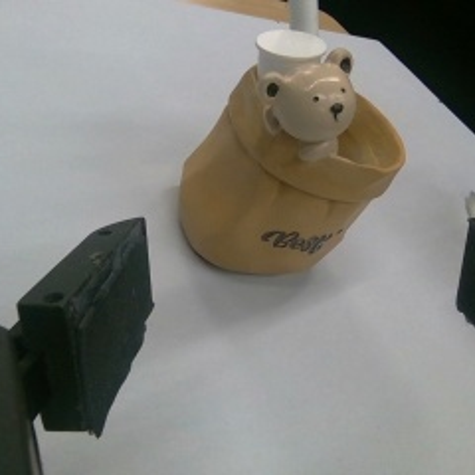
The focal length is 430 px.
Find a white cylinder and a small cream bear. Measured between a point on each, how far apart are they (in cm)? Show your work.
White cylinder: at (291, 48), depth ~ 15.6 cm
Small cream bear: at (309, 97), depth ~ 13.5 cm
Difference across the image ~ 2.5 cm
Depth difference = 15.6 - 13.5 = 2.1 cm
Distance = sqrt(difference across the image**2 + depth difference**2) = sqrt(2.5**2 + 2.1**2) = 3.3 cm
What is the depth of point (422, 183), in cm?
36.4
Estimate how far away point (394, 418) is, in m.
0.192
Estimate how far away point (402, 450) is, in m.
0.183
